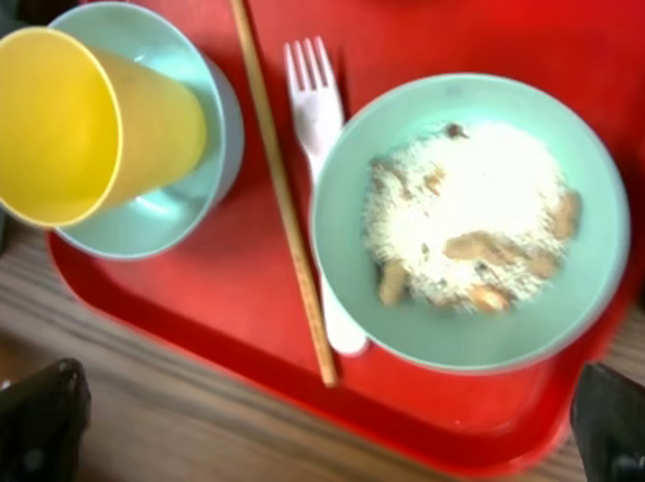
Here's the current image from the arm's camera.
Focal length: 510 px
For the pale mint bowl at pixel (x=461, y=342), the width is 4.9 in.
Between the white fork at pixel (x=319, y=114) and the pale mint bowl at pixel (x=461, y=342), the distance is 4.9 in.
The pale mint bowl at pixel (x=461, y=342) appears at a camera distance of 8.9 in.
